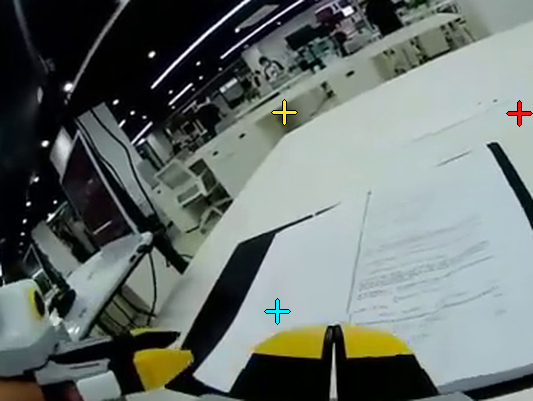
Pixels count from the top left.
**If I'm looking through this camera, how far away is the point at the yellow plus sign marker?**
329.7 cm

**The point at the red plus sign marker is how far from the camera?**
32.4 cm

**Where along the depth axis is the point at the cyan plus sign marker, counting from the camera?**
34.7 cm

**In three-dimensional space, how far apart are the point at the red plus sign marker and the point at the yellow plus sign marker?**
309.7 cm

